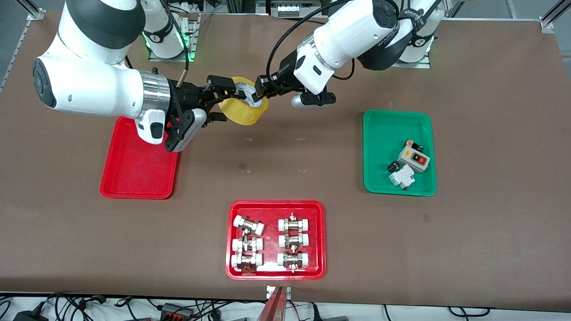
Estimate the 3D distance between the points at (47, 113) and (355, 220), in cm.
129.5
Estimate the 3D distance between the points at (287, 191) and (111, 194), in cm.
63.7
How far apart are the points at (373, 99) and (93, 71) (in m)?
1.01
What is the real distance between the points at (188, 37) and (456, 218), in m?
1.32
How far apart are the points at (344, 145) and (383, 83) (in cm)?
33.5
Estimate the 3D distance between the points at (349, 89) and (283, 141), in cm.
36.1
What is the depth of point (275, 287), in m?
0.97
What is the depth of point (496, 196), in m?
1.07
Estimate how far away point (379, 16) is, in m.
0.47
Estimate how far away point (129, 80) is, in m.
0.48
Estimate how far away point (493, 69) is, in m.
1.25
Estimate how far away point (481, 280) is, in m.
0.98
